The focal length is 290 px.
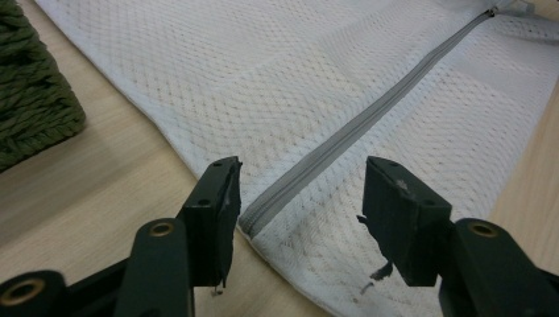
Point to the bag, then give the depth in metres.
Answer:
(264,79), 0.189 metres

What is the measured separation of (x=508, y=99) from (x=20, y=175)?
31.3 centimetres

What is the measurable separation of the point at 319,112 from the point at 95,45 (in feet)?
0.50

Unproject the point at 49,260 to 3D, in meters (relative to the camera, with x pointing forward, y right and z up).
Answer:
(0.107, -0.087, -0.039)

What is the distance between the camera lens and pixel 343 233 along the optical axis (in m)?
0.13

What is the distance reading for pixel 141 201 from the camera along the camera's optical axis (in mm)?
127

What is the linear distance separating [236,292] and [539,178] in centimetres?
19.1

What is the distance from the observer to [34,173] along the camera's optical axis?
12.7cm

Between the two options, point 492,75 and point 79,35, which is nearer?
point 79,35

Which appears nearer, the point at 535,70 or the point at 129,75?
the point at 129,75

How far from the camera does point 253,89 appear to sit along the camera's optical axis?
0.18m

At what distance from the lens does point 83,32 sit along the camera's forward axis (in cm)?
19.2

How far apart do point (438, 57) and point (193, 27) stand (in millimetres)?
204

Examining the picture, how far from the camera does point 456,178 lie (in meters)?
0.16

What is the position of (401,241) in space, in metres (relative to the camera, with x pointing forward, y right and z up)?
(0.078, 0.033, -0.022)

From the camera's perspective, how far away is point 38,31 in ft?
0.61

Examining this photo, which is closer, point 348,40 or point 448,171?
point 448,171

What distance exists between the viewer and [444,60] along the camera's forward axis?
243 millimetres
